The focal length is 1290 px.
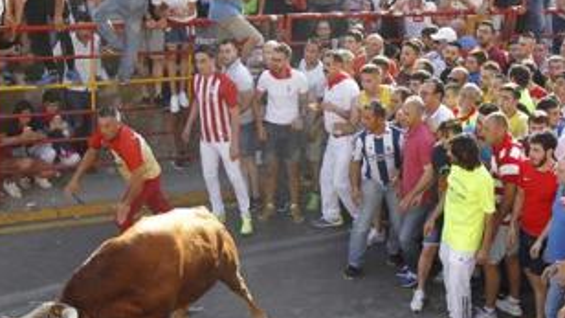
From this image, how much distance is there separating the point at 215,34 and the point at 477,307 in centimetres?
501

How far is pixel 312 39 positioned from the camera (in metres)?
14.5

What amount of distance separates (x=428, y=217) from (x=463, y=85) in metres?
1.74

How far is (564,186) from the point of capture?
9797mm

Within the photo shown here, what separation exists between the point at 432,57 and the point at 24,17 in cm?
447

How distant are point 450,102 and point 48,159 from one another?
4353 mm

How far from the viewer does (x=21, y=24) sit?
1350cm

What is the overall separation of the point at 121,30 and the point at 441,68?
3544 millimetres

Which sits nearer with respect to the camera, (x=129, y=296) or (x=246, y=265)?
(x=129, y=296)

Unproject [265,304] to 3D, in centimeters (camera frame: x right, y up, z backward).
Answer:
(-15, -126, -1129)

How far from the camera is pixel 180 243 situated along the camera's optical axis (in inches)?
391

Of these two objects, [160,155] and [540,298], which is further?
[160,155]

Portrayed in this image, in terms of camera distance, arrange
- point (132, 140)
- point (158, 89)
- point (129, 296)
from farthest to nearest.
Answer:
point (158, 89) > point (132, 140) > point (129, 296)

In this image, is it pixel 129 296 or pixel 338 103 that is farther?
pixel 338 103

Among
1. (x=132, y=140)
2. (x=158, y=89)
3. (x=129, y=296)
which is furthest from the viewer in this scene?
(x=158, y=89)

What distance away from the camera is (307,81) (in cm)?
1339

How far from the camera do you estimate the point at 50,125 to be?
13.8 meters

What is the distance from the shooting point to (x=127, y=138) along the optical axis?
11.4 meters

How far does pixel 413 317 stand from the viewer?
11.0 m

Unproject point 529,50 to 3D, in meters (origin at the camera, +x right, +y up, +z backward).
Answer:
(2.85, 1.25, -14.81)

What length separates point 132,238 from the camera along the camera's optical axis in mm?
9696

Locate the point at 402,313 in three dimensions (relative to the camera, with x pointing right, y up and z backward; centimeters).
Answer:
(104, -133, -1111)

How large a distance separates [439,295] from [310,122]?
2.73 meters
